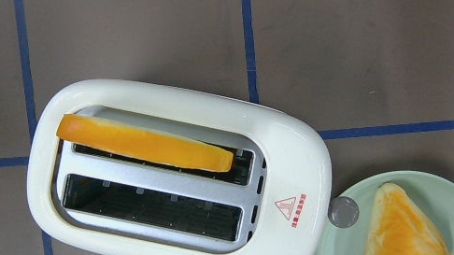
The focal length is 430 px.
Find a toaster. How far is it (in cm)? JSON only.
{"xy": [248, 221], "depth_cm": 31.7}
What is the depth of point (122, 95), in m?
0.31
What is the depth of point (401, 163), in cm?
47.5
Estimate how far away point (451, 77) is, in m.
0.47
